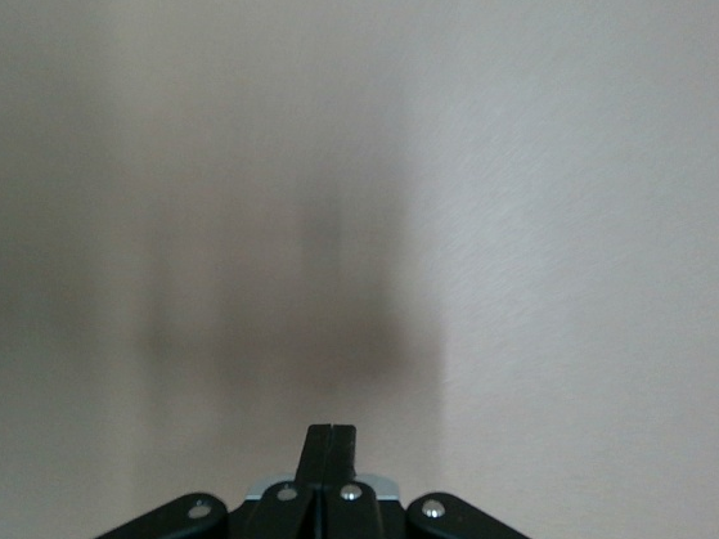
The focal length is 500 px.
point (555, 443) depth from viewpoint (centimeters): 13
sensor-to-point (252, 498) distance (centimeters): 12
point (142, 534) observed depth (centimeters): 10
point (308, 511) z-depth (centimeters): 11
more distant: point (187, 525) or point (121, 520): point (121, 520)
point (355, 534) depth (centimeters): 9
